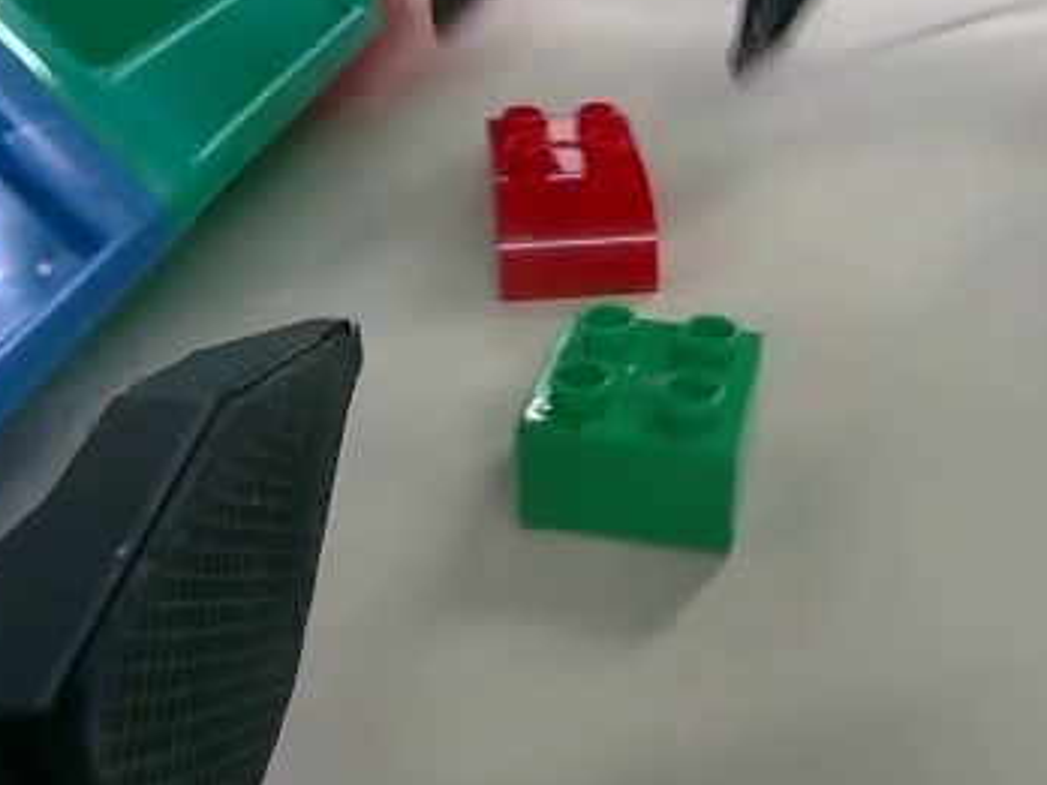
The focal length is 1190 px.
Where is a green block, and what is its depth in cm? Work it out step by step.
Location: (633, 425)
Edge pixels: (524, 408), (744, 438)
Apparent span = √((744 − 524)² + (438 − 408)²) = 222 px
Real span ≈ 3.2 cm
Depth = focal length × real span / apparent span = 1190 × 3.2 / 222 = 17.2 cm
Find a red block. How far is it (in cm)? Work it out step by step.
Location: (573, 184)
Edge pixels: (493, 206), (652, 194)
Apparent span = √((652 − 493)² + (206 − 194)²) = 159 px
Real span ≈ 3.2 cm
Depth = focal length × real span / apparent span = 1190 × 3.2 / 159 = 23.9 cm
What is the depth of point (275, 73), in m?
0.25
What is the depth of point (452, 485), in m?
0.19
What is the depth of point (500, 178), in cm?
24.3
